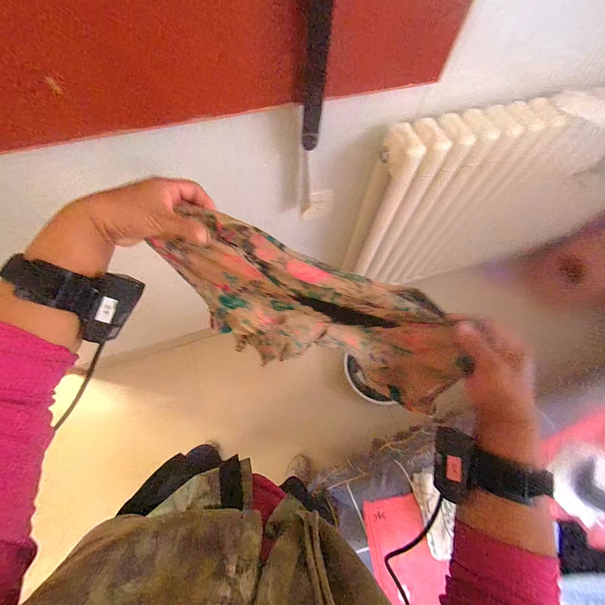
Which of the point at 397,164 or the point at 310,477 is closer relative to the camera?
the point at 397,164

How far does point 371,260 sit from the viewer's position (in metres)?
0.890

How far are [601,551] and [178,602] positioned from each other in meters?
1.019

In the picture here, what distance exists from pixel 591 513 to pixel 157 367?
1.492 metres

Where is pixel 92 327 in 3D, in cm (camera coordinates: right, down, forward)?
(-20.5, 2.4, 26.2)

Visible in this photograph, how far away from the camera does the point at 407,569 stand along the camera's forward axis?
0.622 m

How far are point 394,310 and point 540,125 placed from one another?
0.611 m

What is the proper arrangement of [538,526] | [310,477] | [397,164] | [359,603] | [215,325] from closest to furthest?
[359,603] < [538,526] < [215,325] < [397,164] < [310,477]

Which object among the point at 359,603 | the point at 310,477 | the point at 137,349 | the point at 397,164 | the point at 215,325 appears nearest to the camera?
the point at 359,603

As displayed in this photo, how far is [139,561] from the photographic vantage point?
0.193 m

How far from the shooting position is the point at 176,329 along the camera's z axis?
48.72 inches

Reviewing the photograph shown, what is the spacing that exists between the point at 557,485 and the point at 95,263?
113.8 centimetres

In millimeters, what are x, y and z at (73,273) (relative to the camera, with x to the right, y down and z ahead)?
(-208, -26, 245)

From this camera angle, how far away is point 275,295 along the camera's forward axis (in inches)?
14.27

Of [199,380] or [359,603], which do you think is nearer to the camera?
[359,603]

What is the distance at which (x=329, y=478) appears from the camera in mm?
879

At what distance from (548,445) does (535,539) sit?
741mm

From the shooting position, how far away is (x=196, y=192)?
31.0 cm

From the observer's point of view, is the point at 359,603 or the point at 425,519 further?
the point at 425,519

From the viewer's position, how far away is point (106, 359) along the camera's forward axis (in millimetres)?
1125

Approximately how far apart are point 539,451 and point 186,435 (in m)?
1.291

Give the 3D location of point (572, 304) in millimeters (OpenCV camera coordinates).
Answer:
(996, 8, 994)

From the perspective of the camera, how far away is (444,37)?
450mm
